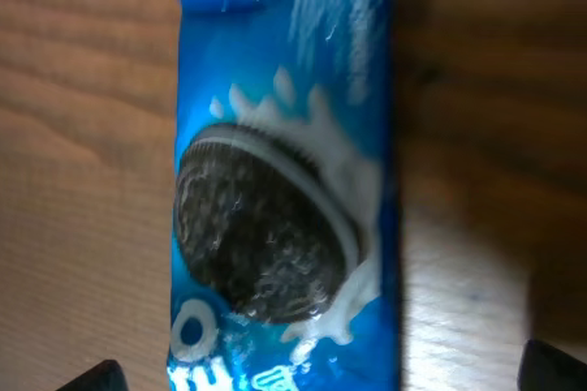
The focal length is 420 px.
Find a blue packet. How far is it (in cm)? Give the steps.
Position in the image: (284, 353)
Opposite edges: (173, 234), (396, 234)
Size in the image = 396 - 173 = 223 px
Real size ≈ 5.1 cm
Distance from the camera = focal length * real size / size in the image = 420 * 5.1 / 223 = 9.6 cm
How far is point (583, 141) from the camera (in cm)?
9.0
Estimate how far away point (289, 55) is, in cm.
8.2
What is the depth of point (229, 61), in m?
0.087
